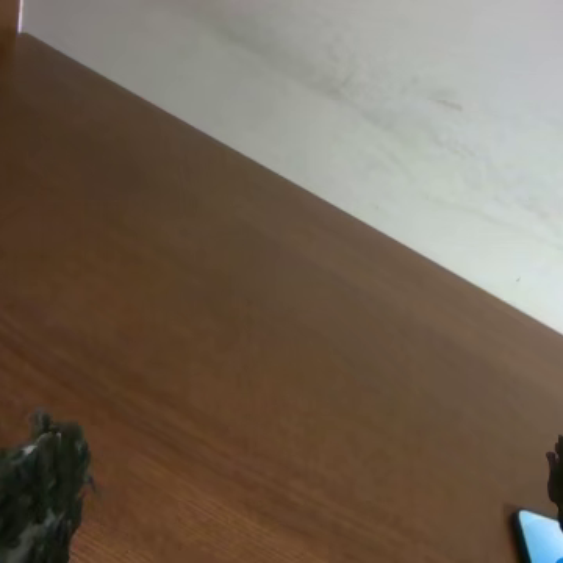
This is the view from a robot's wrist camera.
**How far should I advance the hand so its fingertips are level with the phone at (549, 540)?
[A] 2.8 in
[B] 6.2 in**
[B]

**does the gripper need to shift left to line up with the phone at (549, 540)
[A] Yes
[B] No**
[B]

